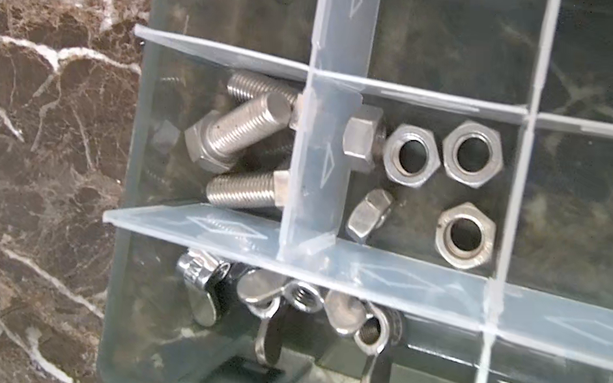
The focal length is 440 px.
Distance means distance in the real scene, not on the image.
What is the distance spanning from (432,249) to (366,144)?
5.4 cm

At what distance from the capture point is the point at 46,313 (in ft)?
0.94

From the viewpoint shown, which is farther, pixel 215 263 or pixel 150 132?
pixel 215 263

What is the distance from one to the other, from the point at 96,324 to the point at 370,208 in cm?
17.6

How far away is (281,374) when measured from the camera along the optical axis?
20.3 centimetres

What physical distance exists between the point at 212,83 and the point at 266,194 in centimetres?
5.8

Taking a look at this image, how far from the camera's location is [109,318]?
200 millimetres

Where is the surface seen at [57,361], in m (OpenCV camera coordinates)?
(-0.131, 0.087, 0.284)

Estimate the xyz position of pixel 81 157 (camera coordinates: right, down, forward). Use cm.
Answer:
(-11.7, -1.8, 27.1)

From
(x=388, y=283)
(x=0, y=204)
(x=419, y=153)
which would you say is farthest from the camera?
(x=0, y=204)

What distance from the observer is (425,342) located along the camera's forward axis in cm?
19.1

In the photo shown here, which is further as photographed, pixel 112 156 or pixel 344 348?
pixel 112 156

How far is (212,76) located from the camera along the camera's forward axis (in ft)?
0.71

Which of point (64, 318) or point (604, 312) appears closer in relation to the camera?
point (604, 312)

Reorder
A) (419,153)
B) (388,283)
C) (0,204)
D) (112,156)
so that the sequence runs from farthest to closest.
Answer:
1. (0,204)
2. (112,156)
3. (419,153)
4. (388,283)

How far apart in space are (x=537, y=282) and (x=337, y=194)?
0.09 meters

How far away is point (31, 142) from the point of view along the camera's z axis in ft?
0.93

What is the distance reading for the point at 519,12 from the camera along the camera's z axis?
166 mm

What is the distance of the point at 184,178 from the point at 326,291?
8.2 centimetres

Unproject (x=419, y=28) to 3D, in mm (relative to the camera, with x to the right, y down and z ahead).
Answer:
(50, -67, 185)

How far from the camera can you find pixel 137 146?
19.0cm

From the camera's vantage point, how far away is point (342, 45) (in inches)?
6.40

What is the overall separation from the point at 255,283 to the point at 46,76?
17.4 centimetres
